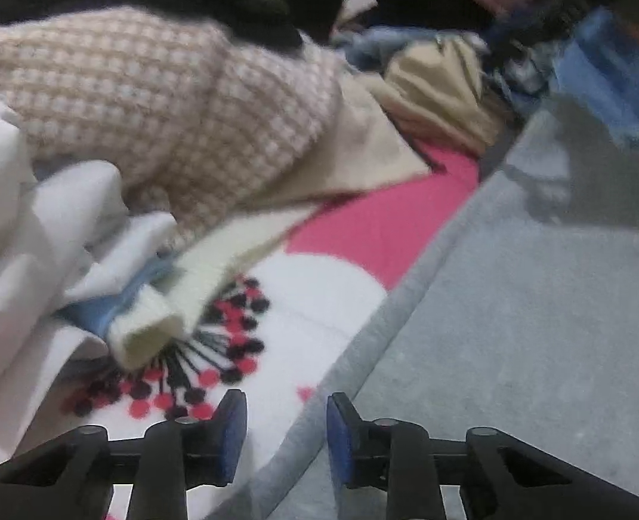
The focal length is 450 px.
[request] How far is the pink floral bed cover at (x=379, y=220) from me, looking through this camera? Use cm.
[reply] 30.4 cm
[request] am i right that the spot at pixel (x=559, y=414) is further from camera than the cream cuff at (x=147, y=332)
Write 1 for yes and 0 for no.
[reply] 0
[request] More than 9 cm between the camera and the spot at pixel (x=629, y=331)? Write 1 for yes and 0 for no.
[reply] 1
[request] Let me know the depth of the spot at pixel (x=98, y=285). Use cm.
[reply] 18.0 cm
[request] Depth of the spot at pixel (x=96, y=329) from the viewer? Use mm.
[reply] 177 mm
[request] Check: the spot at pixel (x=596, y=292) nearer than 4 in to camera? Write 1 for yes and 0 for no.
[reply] 0
